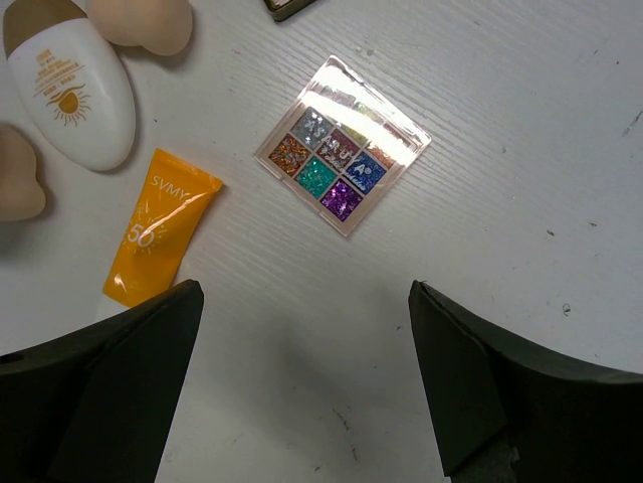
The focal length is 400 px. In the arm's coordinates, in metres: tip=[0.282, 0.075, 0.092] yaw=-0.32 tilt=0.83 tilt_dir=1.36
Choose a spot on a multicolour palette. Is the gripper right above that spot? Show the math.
Multicolour palette: pixel (344, 144)
Spot straight below the gripper: (327, 266)
Error right in the picture ≈ 0.009 m
Error up in the picture ≈ 0.069 m
Picture right, in the arm's axes = (cos(yaw), sin(yaw)) = (cos(-0.32), sin(-0.32)) = (0.949, -0.315)
Picture up, in the arm's axes = (-sin(yaw), cos(yaw)) = (0.315, 0.949)
Move = error right × picture right + error up × picture up = 0.009 × (0.949, -0.315) + 0.069 × (0.315, 0.949) = (0.030, 0.063) m
New position = tip + move = (0.282, 0.075) + (0.030, 0.063) = (0.312, 0.138) m
Length of the move = √(0.030² + 0.063²) = 0.070 m
Lined up (within 0.02 m)? 0.070 ≥ 0.02, so no
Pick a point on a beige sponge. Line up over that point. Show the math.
Beige sponge: pixel (141, 22)
Spot straight below the gripper: (327, 266)
Error right in the picture ≈ -0.092 m
Error up in the picture ≈ 0.126 m
Picture right, in the arm's axes = (cos(yaw), sin(yaw)) = (cos(-0.32), sin(-0.32)) = (0.949, -0.315)
Picture up, in the arm's axes = (-sin(yaw), cos(yaw)) = (0.315, 0.949)
Move = error right × picture right + error up × picture up = -0.092 × (0.949, -0.315) + 0.126 × (0.315, 0.949) = (-0.048, 0.149) m
New position = tip + move = (0.282, 0.075) + (-0.048, 0.149) = (0.234, 0.224) m
Length of the move = √((-0.048)² + 0.149²) = 0.157 m
Lined up already (within 0.02 m)? 0.157 ≥ 0.02, so no
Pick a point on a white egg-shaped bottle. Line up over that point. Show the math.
White egg-shaped bottle: pixel (68, 86)
Spot straight below the gripper: (327, 266)
Error right in the picture ≈ -0.141 m
Error up in the picture ≈ 0.100 m
Picture right, in the arm's axes = (cos(yaw), sin(yaw)) = (cos(-0.32), sin(-0.32)) = (0.949, -0.315)
Picture up, in the arm's axes = (-sin(yaw), cos(yaw)) = (0.315, 0.949)
Move = error right × picture right + error up × picture up = -0.141 × (0.949, -0.315) + 0.100 × (0.315, 0.949) = (-0.102, 0.139) m
New position = tip + move = (0.282, 0.075) + (-0.102, 0.139) = (0.180, 0.214) m
Length of the move = √((-0.102)² + 0.139²) = 0.172 m
Lined up already (within 0.02 m)? 0.172 ≥ 0.02, so no
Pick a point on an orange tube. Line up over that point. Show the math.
Orange tube: pixel (161, 226)
Spot straight below the gripper: (327, 266)
Error right in the picture ≈ -0.091 m
Error up in the picture ≈ 0.023 m
Picture right, in the arm's axes = (cos(yaw), sin(yaw)) = (cos(-0.32), sin(-0.32)) = (0.949, -0.315)
Picture up, in the arm's axes = (-sin(yaw), cos(yaw)) = (0.315, 0.949)
Move = error right × picture right + error up × picture up = -0.091 × (0.949, -0.315) + 0.023 × (0.315, 0.949) = (-0.079, 0.050) m
New position = tip + move = (0.282, 0.075) + (-0.079, 0.050) = (0.203, 0.125) m
Length of the move = √((-0.079)² + 0.050²) = 0.093 m
Lined up already (within 0.02 m)? 0.093 ≥ 0.02, so no
